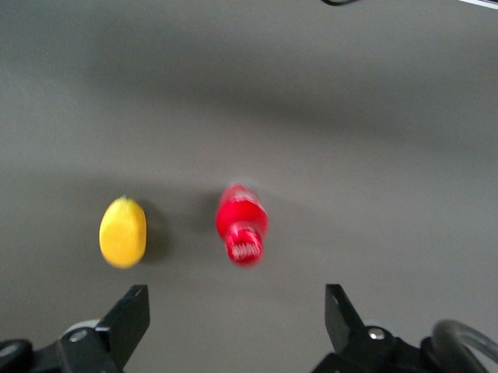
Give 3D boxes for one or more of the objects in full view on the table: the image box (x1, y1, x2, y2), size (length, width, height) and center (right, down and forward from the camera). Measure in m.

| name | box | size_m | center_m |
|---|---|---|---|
| red bottle | [216, 184, 268, 266] | [0.047, 0.040, 0.180] | [-0.010, 0.027, 0.308] |
| yellow mango | [100, 196, 146, 269] | [0.080, 0.048, 0.043] | [-0.150, 0.053, 0.369] |

